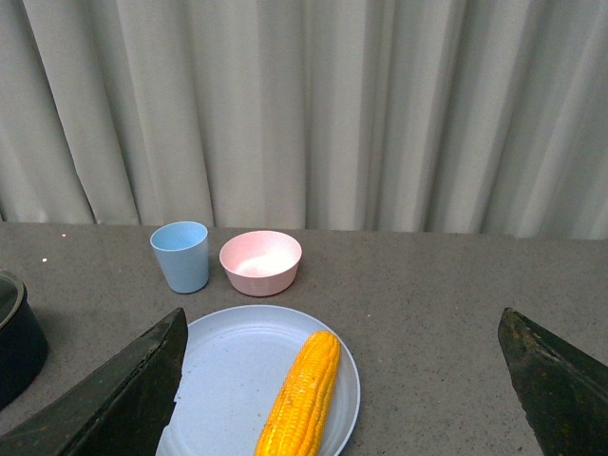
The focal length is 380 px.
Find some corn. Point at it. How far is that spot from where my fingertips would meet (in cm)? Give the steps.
Where the fingertips would meet: at (334, 317), depth ≈ 10.0 cm
Corn: at (302, 393), depth ≈ 34.8 cm
Forward = object depth - fingertip depth = 34.8 - 10.0 = 24.8 cm
Right of the fingertips ≈ -1.0 cm
Down from the fingertips ≈ 12.6 cm
Straight-line distance = sqrt(forward^2 + right^2 + down^2) = sqrt(24.8^2 + (-1.0)^2 + 12.6^2) = 27.8 cm
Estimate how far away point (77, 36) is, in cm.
54.6
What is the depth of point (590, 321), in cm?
49.7
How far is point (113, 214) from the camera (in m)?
0.712
